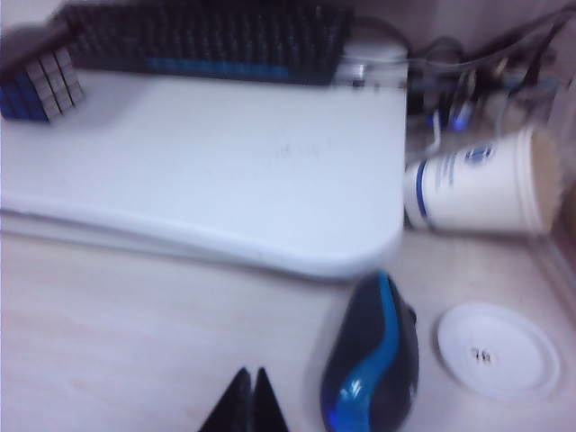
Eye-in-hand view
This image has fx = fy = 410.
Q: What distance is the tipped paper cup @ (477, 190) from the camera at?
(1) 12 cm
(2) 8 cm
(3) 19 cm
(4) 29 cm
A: (4) 29 cm
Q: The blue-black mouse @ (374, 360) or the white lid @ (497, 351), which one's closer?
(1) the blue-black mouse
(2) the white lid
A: (1) the blue-black mouse
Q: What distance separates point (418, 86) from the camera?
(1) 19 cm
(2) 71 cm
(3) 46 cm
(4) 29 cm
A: (3) 46 cm
